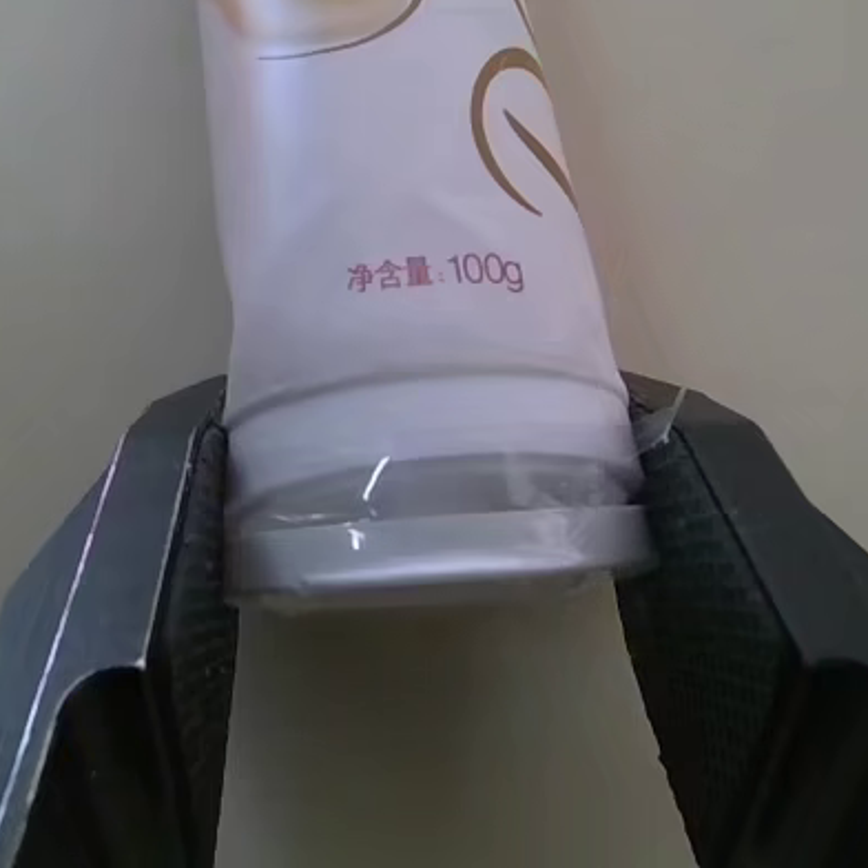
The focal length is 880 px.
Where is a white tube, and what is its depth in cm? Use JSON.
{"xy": [401, 182], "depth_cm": 8.8}
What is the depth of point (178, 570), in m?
0.06
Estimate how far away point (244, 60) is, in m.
0.10
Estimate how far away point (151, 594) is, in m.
0.06
